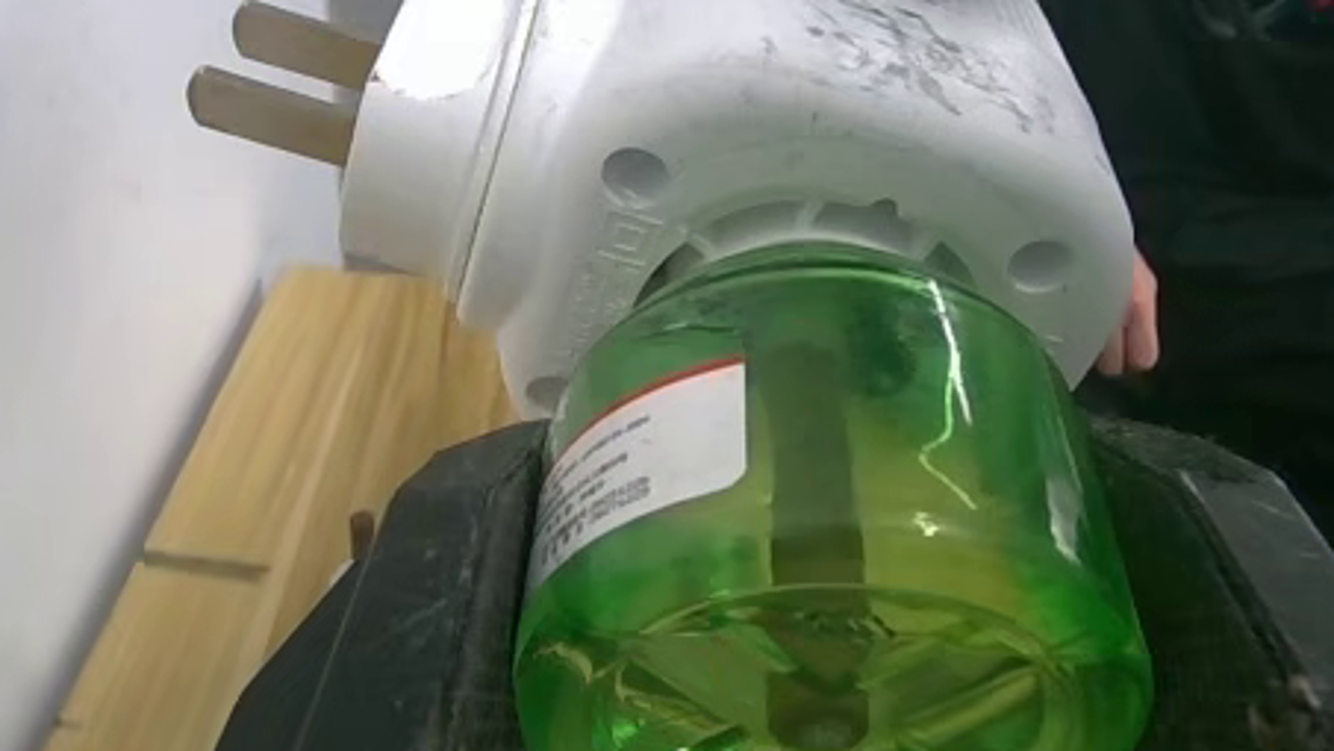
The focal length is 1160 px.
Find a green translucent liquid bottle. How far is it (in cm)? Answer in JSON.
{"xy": [831, 634], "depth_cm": 6.9}
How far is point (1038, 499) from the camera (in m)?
0.071
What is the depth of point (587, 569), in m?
0.070
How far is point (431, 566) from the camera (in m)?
0.071
